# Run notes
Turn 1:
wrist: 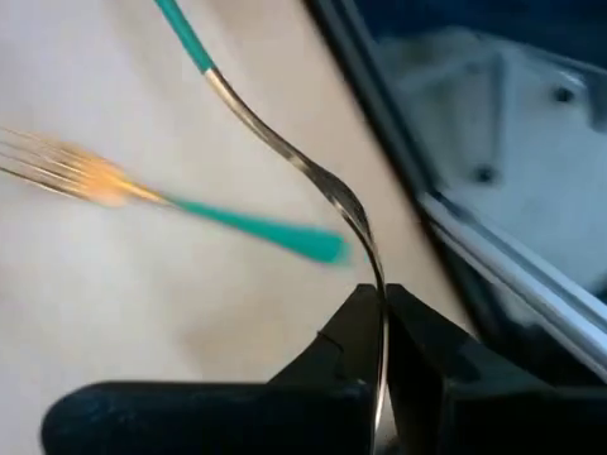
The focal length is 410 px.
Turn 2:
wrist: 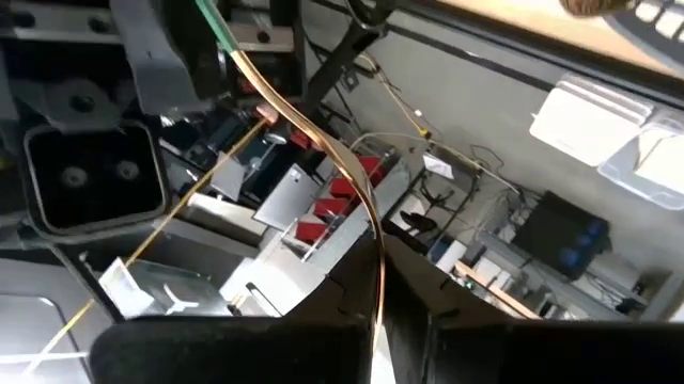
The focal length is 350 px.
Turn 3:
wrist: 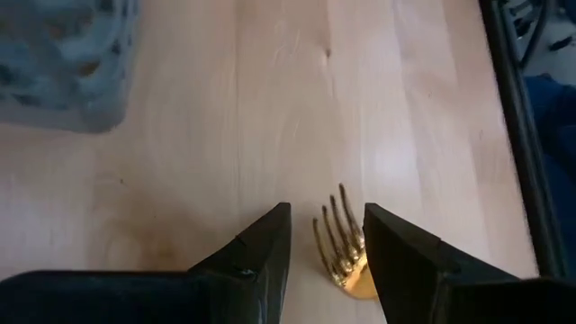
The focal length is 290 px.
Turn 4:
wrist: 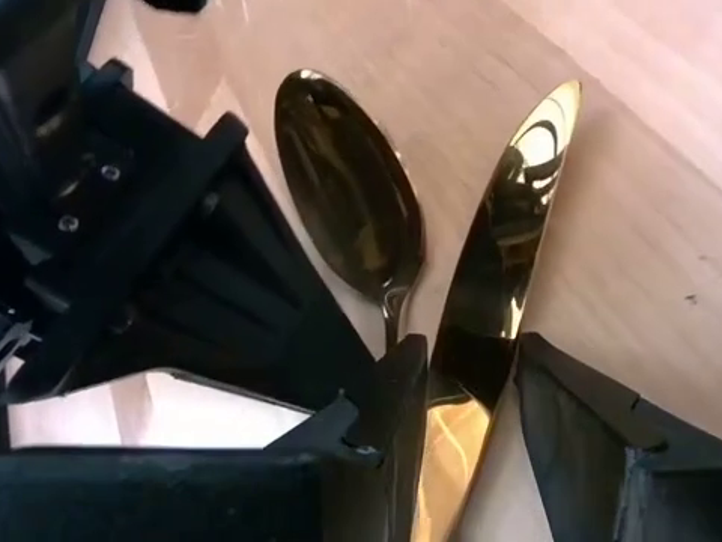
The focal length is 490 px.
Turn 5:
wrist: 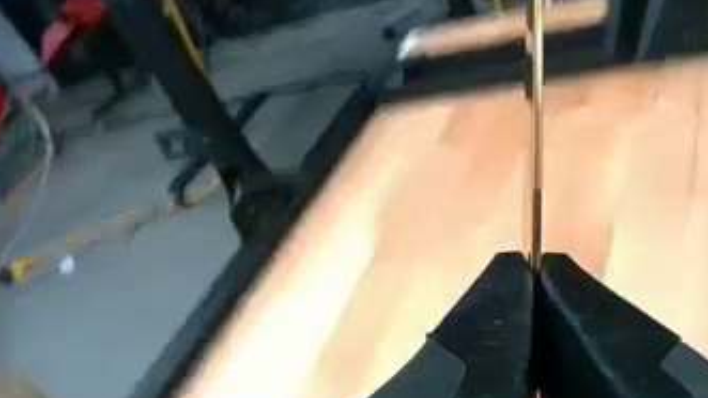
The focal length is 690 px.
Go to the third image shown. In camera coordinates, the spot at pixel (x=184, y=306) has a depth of 0.03 m.
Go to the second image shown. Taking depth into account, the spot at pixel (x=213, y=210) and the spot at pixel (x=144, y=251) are 0.83 m apart.
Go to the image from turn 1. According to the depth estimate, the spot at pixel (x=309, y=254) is 0.22 m from the camera.
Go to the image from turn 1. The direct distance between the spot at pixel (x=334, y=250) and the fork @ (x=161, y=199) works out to 0.09 m.
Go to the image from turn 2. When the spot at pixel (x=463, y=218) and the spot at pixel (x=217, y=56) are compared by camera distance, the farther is the spot at pixel (x=463, y=218).
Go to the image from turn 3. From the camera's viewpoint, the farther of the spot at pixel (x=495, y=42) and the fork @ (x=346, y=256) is the spot at pixel (x=495, y=42).
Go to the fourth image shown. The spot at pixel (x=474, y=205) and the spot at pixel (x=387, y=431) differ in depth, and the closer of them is the spot at pixel (x=387, y=431).
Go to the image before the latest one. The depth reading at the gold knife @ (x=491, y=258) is 0.11 m.
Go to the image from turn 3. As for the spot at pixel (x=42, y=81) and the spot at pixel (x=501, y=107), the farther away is the spot at pixel (x=501, y=107).
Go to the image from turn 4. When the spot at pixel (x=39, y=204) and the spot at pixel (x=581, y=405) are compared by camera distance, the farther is the spot at pixel (x=39, y=204).
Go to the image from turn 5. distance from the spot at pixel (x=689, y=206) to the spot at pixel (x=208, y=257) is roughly 2.32 m
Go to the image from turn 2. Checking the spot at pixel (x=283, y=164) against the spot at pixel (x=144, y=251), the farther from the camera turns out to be the spot at pixel (x=283, y=164).
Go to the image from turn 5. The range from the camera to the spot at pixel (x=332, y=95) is 3.38 m.
